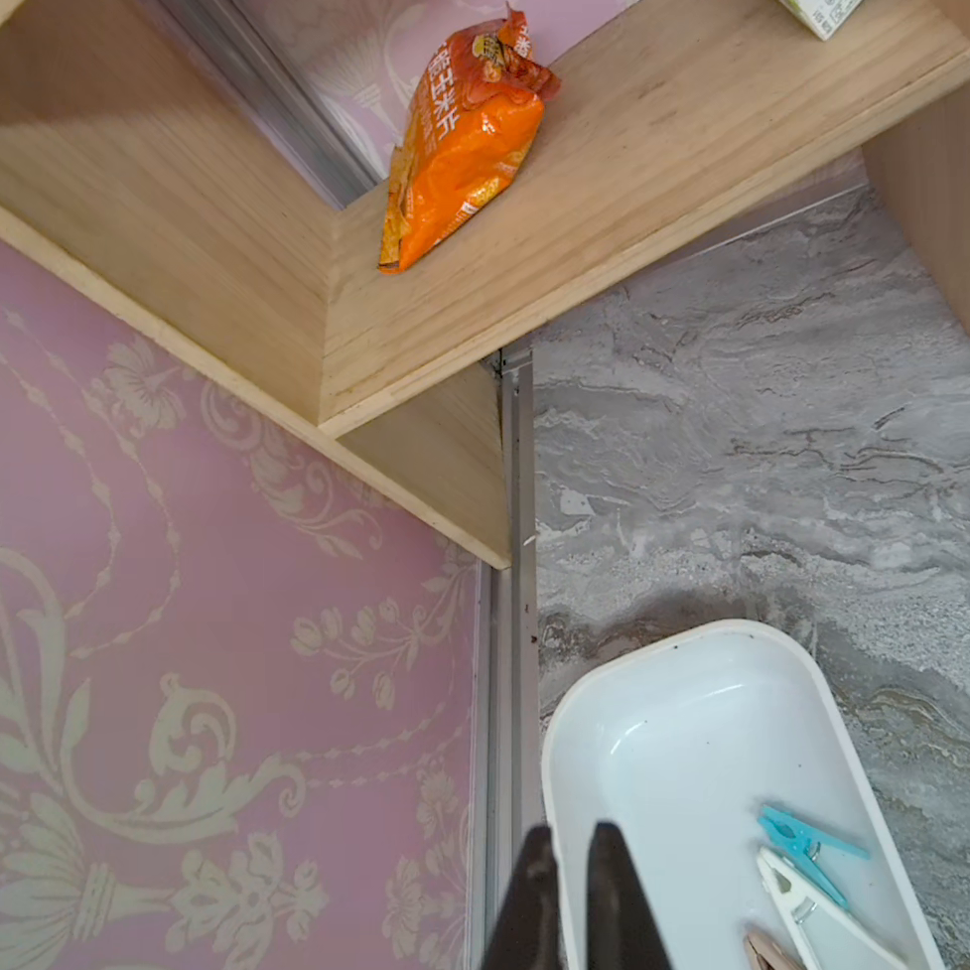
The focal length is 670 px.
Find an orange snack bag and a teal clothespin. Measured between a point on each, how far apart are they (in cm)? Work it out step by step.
Orange snack bag: at (479, 99), depth ≈ 35.6 cm
Teal clothespin: at (796, 840), depth ≈ 35.3 cm
Difference across the image ≈ 40.4 cm
Depth difference = 35.6 - 35.3 = 0.3 cm
Straight-line distance = sqrt(difference across the image^2 + depth difference^2) = sqrt(40.4^2 + 0.3^2) = 40.4 cm
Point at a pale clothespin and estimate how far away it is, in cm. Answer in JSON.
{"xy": [796, 898], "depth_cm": 34.2}
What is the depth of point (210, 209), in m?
0.387
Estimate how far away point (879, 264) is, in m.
0.509
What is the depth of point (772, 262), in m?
0.558
